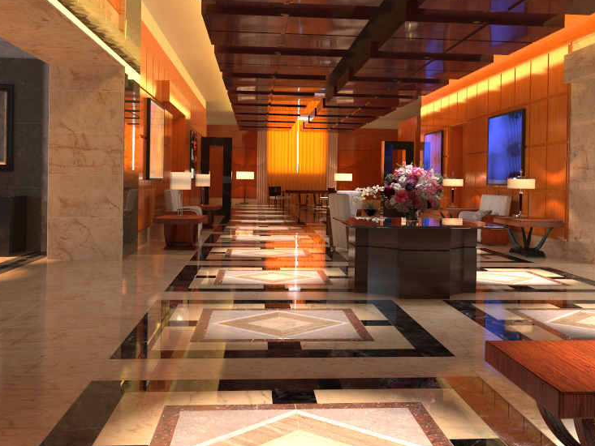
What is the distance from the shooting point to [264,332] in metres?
5.59

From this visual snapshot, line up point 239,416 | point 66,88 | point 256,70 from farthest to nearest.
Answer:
point 256,70 → point 66,88 → point 239,416

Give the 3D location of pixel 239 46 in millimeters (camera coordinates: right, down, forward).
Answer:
(-970, -2933, 11862)

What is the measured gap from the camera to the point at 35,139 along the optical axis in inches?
441

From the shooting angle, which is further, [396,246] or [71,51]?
[71,51]

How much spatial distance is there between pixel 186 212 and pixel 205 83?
10682mm

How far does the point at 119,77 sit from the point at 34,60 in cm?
184

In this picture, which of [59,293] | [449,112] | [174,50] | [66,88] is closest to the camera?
[59,293]

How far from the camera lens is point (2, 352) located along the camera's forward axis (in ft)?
16.1

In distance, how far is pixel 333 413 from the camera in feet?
12.1

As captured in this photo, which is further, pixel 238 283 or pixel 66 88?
pixel 66 88

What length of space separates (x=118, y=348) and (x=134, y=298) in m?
2.11

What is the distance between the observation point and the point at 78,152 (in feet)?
33.6

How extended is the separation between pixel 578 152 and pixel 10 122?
8.80 meters

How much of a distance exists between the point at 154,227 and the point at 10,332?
888 cm

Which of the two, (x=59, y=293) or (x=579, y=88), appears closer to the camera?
(x=59, y=293)

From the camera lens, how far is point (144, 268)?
946 cm

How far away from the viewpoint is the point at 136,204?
11.5m

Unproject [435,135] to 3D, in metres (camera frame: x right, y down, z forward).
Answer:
(3.82, -2.43, 19.66)

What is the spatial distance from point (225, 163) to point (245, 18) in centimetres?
1380

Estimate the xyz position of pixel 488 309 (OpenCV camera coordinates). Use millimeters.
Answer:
(1782, 806, 6697)

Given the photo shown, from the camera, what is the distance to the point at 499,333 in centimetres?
563

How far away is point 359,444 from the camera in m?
3.26
